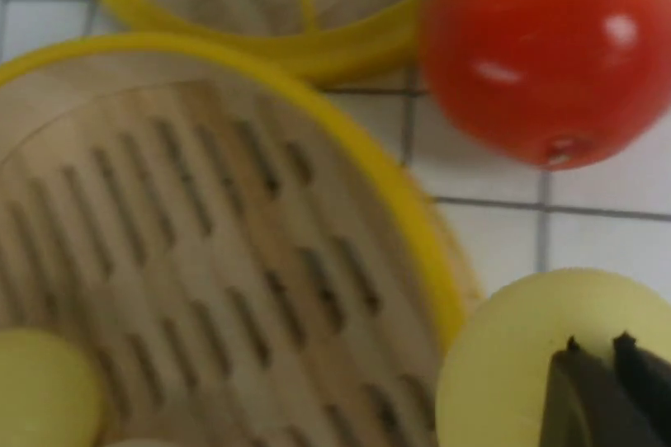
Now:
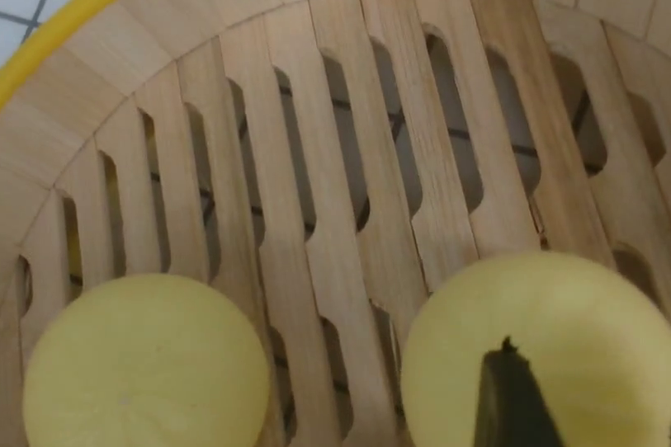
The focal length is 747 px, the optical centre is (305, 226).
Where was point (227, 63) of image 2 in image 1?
[30, 166]
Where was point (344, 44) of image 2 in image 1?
[102, 139]
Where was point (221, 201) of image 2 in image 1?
[47, 266]
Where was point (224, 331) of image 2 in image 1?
[50, 362]
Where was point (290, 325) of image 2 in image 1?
[108, 342]
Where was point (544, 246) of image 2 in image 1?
[253, 253]
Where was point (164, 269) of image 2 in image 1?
[23, 320]
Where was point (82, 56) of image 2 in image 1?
out of view
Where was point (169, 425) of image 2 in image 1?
[24, 430]
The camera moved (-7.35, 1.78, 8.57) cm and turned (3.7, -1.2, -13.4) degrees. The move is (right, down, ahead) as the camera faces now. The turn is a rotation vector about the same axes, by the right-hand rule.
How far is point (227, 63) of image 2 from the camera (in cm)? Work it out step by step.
Same point in image 1: (30, 166)
Lens distortion: small
Corrected for the turn = (30, 166) rotated by (-3.7, 1.2, 13.4) degrees = (64, 155)
Disparity in x = 64 - 227 = -163 px
Pixels from centre = 64 - 305 = -241 px
Depth = (focal length * move right - pixels from centre * move ahead) / disparity = (747 * (-7.35) - (-241) * 8.57) / (-163) = (-5490.45 - (-2065.37)) / (-163) = -3425.08 / (-163) = 21.0 cm
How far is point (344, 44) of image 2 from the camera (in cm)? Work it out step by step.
Same point in image 1: (102, 139)
Lens distortion: small
Corrected for the turn = (102, 139) rotated by (-3.7, 1.2, 13.4) degrees = (140, 145)
Disparity in x = 140 - 344 = -204 px
Pixels from centre = 140 - 305 = -165 px
Depth = (focal length * move right - pixels from centre * move ahead) / disparity = (747 * (-7.35) - (-165) * 8.57) / (-204) = (-5490.45 - (-1414.05)) / (-204) = -4076.4 / (-204) = 20.0 cm
